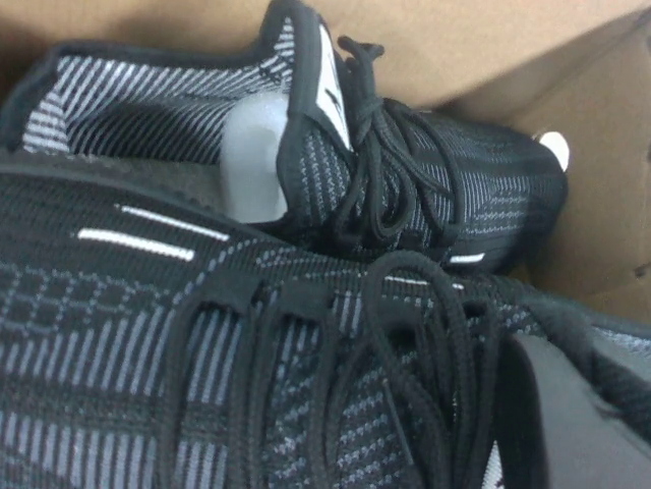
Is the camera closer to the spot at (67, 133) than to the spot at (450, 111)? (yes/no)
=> yes
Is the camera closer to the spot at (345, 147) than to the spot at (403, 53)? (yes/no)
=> yes
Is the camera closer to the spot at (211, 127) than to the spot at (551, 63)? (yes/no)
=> yes
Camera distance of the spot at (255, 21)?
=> approx. 0.230 metres
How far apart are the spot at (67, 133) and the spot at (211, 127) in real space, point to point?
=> approx. 0.050 metres
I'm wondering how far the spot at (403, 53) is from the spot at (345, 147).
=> approx. 0.100 metres
